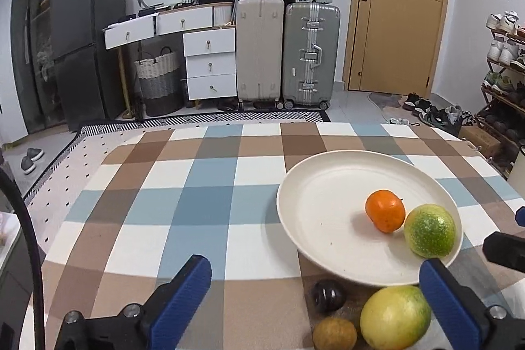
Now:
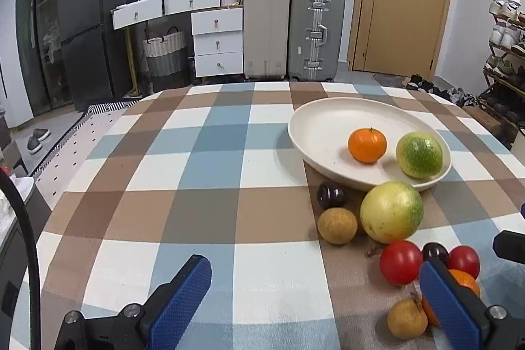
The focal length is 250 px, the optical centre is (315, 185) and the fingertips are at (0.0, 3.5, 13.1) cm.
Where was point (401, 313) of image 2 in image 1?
out of view
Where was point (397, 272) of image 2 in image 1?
out of view
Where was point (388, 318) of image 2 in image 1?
out of view
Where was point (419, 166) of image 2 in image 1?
[428, 248]
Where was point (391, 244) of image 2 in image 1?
out of view
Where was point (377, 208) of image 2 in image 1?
[380, 324]
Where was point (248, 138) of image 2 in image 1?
[233, 203]
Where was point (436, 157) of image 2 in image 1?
[448, 238]
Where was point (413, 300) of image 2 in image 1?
out of view
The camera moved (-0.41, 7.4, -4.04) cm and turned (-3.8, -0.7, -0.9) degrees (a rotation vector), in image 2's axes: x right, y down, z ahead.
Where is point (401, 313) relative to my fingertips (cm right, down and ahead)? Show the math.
Match in image 1: out of view, so can't triangulate
Depth ≈ 15.5 cm
Right of the camera ≈ 6.2 cm
Down from the camera ≈ 9.2 cm
Offset = (right, down, depth) − fingertips = (6.2, 9.2, 15.5) − (0.0, 3.5, 13.1) = (6.2, 5.7, 2.4) cm
Would the fingertips close on that exact spot? no
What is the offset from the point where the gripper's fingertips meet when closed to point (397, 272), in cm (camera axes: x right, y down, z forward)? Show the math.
Match in image 1: out of view, so can't triangulate
Depth ≈ 18.3 cm
Right of the camera ≈ 6.5 cm
Down from the camera ≈ 6.9 cm
Offset = (right, down, depth) − fingertips = (6.5, 6.9, 18.3) − (0.0, 3.5, 13.1) = (6.5, 3.4, 5.2) cm
Would the fingertips close on that exact spot? no
